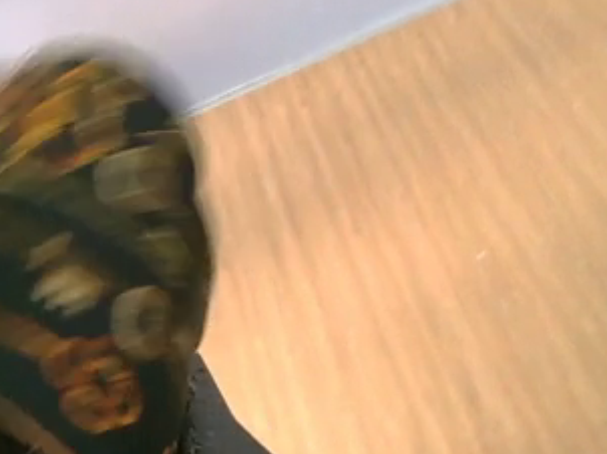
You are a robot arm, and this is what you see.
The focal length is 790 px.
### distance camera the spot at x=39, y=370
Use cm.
From where the picture was taken, the spot at x=39, y=370 is about 8.8 cm away.

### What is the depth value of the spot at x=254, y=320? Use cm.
The range from the camera to the spot at x=254, y=320 is 62.9 cm.

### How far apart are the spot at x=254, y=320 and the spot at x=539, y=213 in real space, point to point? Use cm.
distance from the spot at x=254, y=320 to the spot at x=539, y=213 is roughly 22.7 cm

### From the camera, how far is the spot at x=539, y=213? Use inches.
The camera is separated from the spot at x=539, y=213 by 24.3 in.

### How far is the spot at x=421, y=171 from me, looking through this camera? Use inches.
From where the picture was taken, the spot at x=421, y=171 is about 26.4 in away.

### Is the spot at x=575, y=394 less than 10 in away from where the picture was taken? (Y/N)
N.

